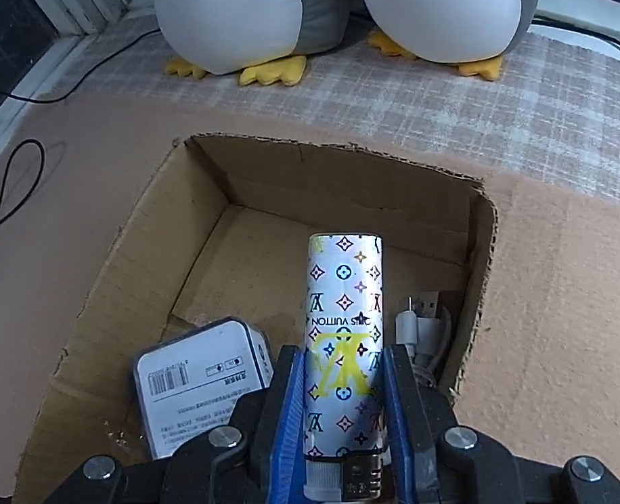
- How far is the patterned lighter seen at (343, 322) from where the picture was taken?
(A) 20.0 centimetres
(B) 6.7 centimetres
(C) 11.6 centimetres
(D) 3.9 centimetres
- C
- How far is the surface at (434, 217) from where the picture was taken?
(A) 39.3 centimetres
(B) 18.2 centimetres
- B
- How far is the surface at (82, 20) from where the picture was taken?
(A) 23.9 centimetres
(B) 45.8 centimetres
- B
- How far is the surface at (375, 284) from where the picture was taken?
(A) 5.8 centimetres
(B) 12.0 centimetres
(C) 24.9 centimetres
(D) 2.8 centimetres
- B
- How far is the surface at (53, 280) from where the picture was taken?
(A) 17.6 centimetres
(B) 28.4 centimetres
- B
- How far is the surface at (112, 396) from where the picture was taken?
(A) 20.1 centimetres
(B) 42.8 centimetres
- A
